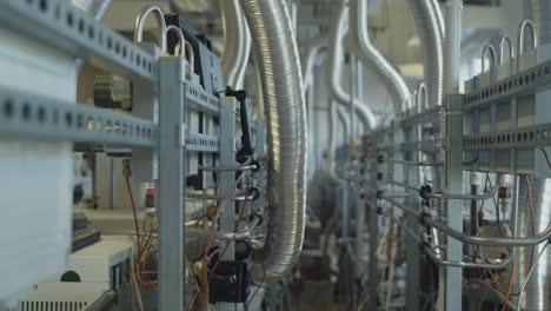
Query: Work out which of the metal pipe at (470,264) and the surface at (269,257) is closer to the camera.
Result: The metal pipe at (470,264) is closest.
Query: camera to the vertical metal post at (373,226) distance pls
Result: Roughly 2.83 m from the viewpoint.
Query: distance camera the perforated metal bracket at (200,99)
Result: 1.48 m from the camera.
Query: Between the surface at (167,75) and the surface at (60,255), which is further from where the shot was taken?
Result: That's the surface at (167,75).
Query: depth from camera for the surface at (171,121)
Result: 1.23 m, roughly.
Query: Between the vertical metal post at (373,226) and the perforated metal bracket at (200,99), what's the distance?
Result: I get 1.55 m.
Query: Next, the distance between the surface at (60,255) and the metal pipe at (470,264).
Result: I'd say 0.99 m.
